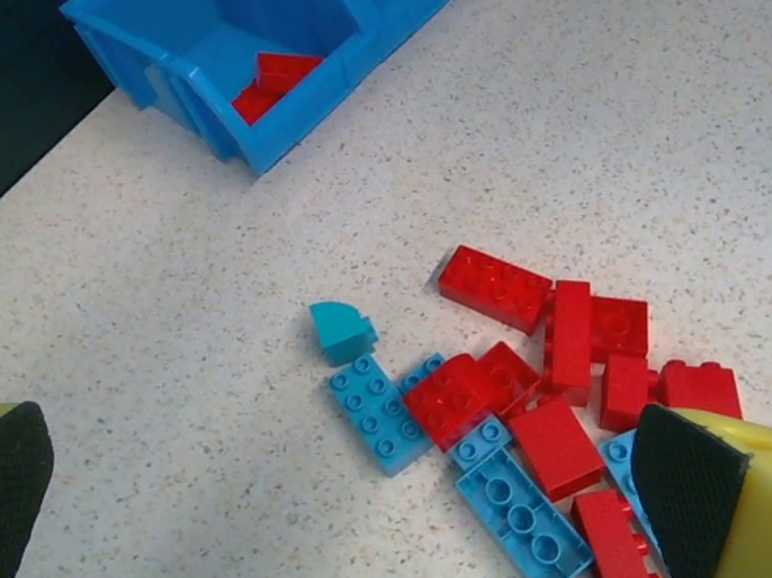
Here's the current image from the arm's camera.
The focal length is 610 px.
Question: Suppose the image is mirrored top-to-bottom; is the blue brick at [490, 436] then positioned higher in it than the red lego at [483, 282]?
(1) no (2) yes
Answer: 2

Question: If your eyes travel down the frame, which of the blue brick at [490, 436] or the blue lego at [548, 552] is the final one they meet?
(1) the blue lego (2) the blue brick
Answer: 1

Question: Pushing it toward the image centre, which direction does the blue lego at [548, 552] go: right or left?
(1) right (2) left
Answer: 2

